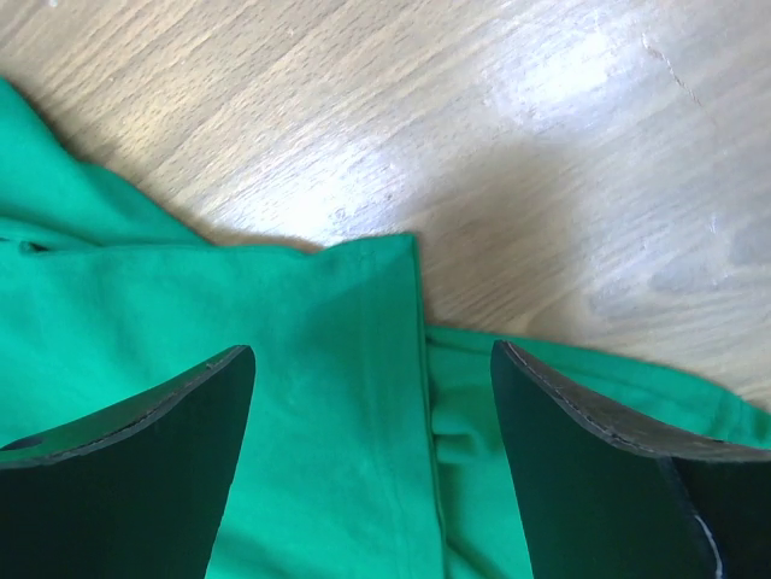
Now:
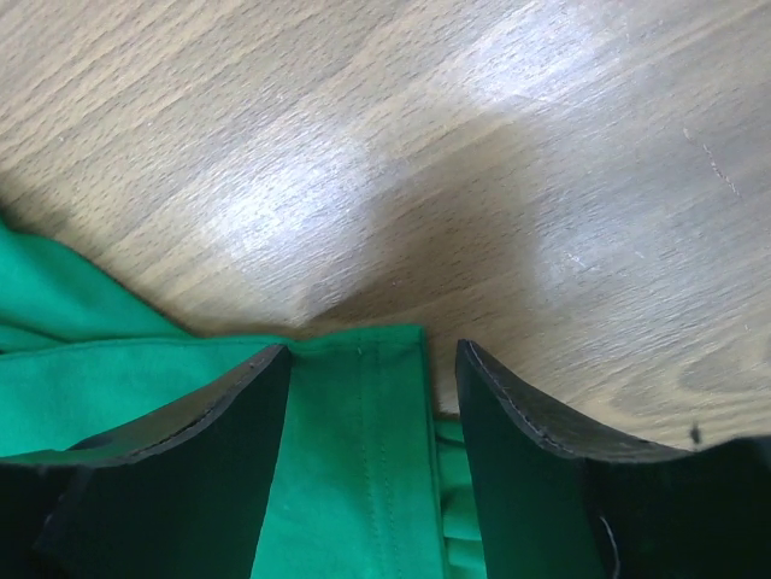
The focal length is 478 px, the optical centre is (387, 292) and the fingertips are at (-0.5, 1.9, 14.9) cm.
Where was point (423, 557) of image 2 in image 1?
[412, 449]
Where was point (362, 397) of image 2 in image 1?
[360, 297]
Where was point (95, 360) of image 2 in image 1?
[133, 261]
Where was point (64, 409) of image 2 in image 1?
[105, 303]
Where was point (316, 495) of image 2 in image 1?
[318, 390]
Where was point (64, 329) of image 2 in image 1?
[108, 236]
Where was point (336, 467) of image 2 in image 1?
[336, 363]
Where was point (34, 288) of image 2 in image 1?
[87, 204]
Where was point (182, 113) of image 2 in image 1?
[209, 52]
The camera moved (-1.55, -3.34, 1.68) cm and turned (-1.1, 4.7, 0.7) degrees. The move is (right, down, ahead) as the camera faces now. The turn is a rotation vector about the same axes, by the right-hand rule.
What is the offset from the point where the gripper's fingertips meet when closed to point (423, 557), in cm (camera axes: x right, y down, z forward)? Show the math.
Same point in image 1: (412, 449)
Lens distortion: small
Corrected for the turn = (412, 449) rotated by (1.1, -4.7, -0.7) degrees = (375, 439)
Shift in y = 439 - 557 = -118 px
Pixels from centre = 439 - 292 = 147 px
Depth = (focal length * move down - pixels from centre * move ahead) / shift = (478 * (-3.34) - 147 * 1.68) / (-118) = (-1596.52 - 246.96) / (-118) = -1843.48 / (-118) = 15.6 cm
Right of the camera = (x - centre x) * depth / focal length = (423 - 387) * 15.6 / 478 = 1.2 cm
Down from the camera = (y - centre y) * depth / focal length = (557 - 292) * 15.6 / 478 = 8.6 cm
Offset = (right, down, depth) - fingertips = (1.2, 8.6, 15.6) - (-0.5, 1.9, 14.9) = (1.7, 6.7, 0.7) cm
Between the fingers? no
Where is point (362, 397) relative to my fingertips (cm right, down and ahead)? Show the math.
Same point in image 1: (360, 297)
Lens distortion: small
Corrected for the turn = (360, 297) rotated by (1.1, -4.7, -0.7) degrees = (320, 288)
Shift in y = 288 - 397 = -109 px
Pixels from centre = 288 - 292 = -4 px
Depth = (focal length * move down - pixels from centre * move ahead) / shift = (478 * (-3.34) - (-4) * 1.68) / (-109) = (-1596.52 - (-6.72)) / (-109) = -1589.8 / (-109) = 14.6 cm
Right of the camera = (x - centre x) * depth / focal length = (362 - 387) * 14.6 / 478 = -0.8 cm
Down from the camera = (y - centre y) * depth / focal length = (397 - 292) * 14.6 / 478 = 3.2 cm
Offset = (right, down, depth) - fingertips = (-0.8, 3.2, 14.6) - (-0.5, 1.9, 14.9) = (-0.3, 1.3, -0.3) cm
Between the fingers? yes
